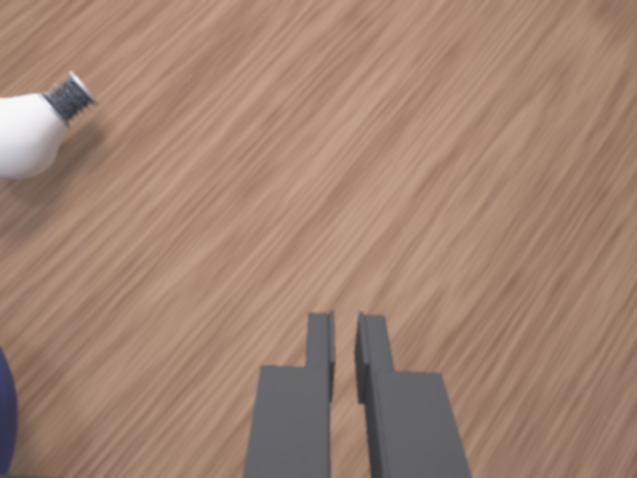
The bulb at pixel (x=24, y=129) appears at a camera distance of ten inches.
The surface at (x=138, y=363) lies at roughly ten inches from the camera.
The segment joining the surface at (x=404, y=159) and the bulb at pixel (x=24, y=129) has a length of nine inches.
